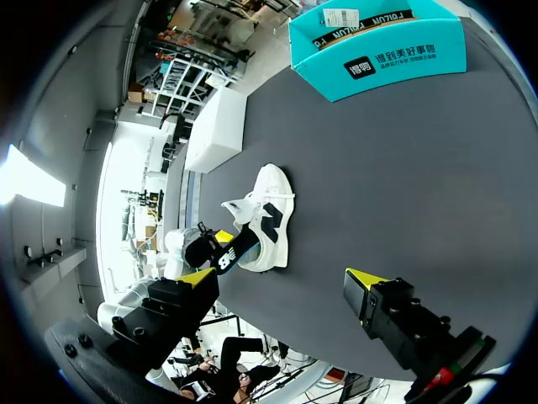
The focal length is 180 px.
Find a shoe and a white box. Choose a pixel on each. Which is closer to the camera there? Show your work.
Shoe: at (266, 209), depth ~ 43.3 cm
White box: at (215, 140), depth ~ 59.1 cm
Depths: 43.3 < 59.1
Closer: shoe
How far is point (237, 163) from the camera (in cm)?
69.5
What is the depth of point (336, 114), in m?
0.384
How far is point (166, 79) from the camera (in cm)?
232.0
